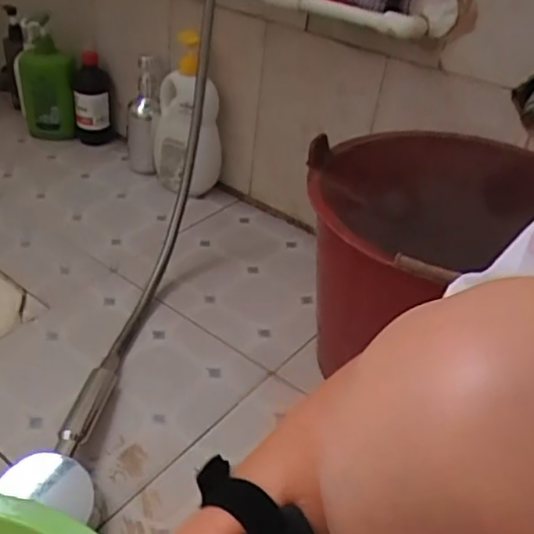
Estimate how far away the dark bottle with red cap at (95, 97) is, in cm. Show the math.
Opposite edges: (91, 50), (94, 145)
Physical span ≈ 18.2 cm
Apparent span = √((94 − 91)² + (145 − 50)²) = 95 px
Focal length ≈ 620 px
Depth = focal length × physical span ÷ apparent span = 620 × 18.2 ÷ 95 = 118.8 cm
